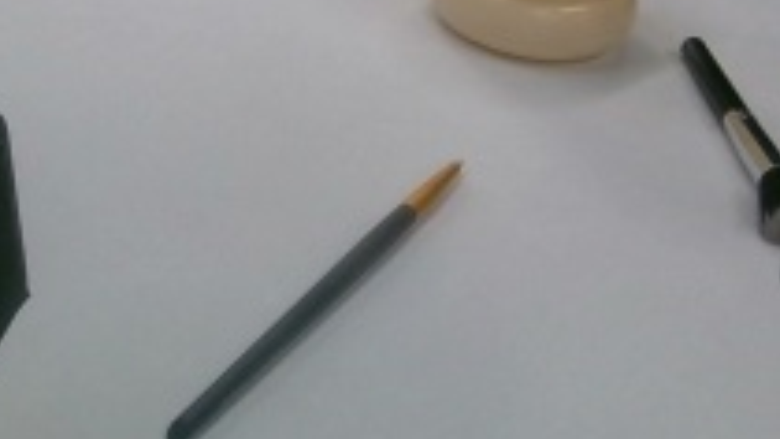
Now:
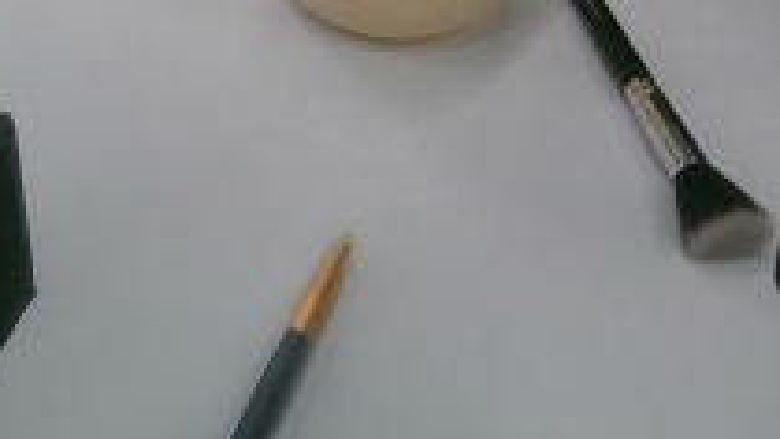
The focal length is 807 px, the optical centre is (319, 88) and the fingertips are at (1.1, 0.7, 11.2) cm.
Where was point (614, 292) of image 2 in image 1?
[686, 250]
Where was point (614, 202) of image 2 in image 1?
[698, 192]
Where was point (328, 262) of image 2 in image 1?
[442, 172]
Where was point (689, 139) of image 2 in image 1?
[774, 150]
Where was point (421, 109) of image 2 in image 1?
[537, 106]
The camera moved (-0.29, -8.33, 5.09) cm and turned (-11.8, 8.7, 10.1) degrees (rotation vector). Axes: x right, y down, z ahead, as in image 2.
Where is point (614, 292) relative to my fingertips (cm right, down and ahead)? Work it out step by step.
In image 1: (686, 250)
Lens distortion: small
With the camera's turn undone = (686, 250) rotated by (11.8, -8.7, -10.1) degrees = (550, 26)
Disparity in y = 26 - 292 = -266 px
Pixels from centre = 26 - 88 = -62 px
Depth = (focal length * move down - pixels from centre * move ahead) / disparity = (807 * (-8.33) - (-62) * 5.09) / (-266) = (-6722.31 - (-315.58)) / (-266) = -6406.73 / (-266) = 24.1 cm
Right of the camera = (x - centre x) * depth / focal length = (614 - 319) * 24.1 / 807 = 8.8 cm
Down from the camera = (y - centre y) * depth / focal length = (292 - 88) * 24.1 / 807 = 6.1 cm
From the fingertips = (right, down, depth) - fingertips = (8.8, 6.1, 24.1) - (1.1, 0.7, 11.2) = (7.7, 5.4, 12.9) cm
Between the fingers? no
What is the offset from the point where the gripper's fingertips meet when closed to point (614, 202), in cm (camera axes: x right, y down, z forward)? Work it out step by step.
In image 1: (698, 192)
Lens distortion: small
With the camera's turn undone = (698, 192) rotated by (11.8, -8.7, -10.1) degrees = (556, -30)
Disparity in y = -30 - 202 = -232 px
Pixels from centre = -30 - 88 = -118 px
Depth = (focal length * move down - pixels from centre * move ahead) / disparity = (807 * (-8.33) - (-118) * 5.09) / (-232) = (-6722.31 - (-600.62)) / (-232) = -6121.69 / (-232) = 26.4 cm
Right of the camera = (x - centre x) * depth / focal length = (614 - 319) * 26.4 / 807 = 9.7 cm
Down from the camera = (y - centre y) * depth / focal length = (202 - 88) * 26.4 / 807 = 3.7 cm
From the fingertips = (right, down, depth) - fingertips = (9.7, 3.7, 26.4) - (1.1, 0.7, 11.2) = (8.6, 3.0, 15.2) cm
Between the fingers? no
